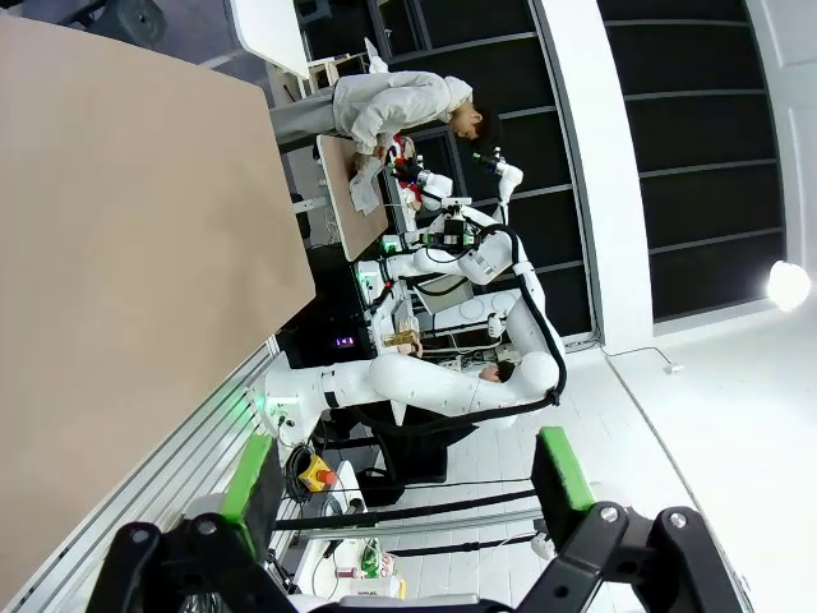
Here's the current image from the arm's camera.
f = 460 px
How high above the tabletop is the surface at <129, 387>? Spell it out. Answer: zero centimetres
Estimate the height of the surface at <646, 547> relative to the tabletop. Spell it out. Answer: forty-eight centimetres
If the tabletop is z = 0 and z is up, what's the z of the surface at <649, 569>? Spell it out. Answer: forty-eight centimetres
